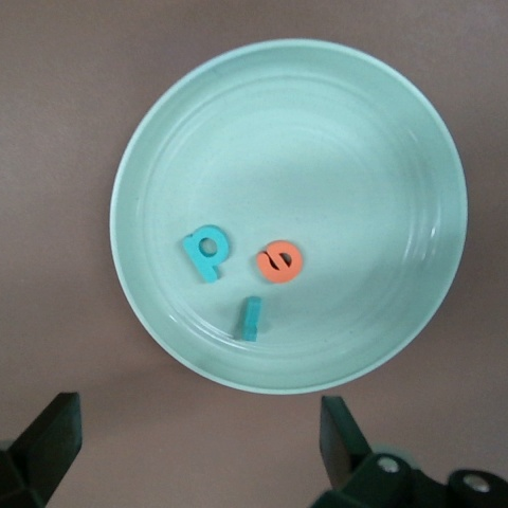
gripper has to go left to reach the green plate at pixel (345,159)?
No
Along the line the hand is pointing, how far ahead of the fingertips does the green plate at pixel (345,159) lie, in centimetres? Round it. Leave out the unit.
9
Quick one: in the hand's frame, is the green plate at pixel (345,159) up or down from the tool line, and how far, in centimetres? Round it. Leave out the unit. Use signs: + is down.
-11
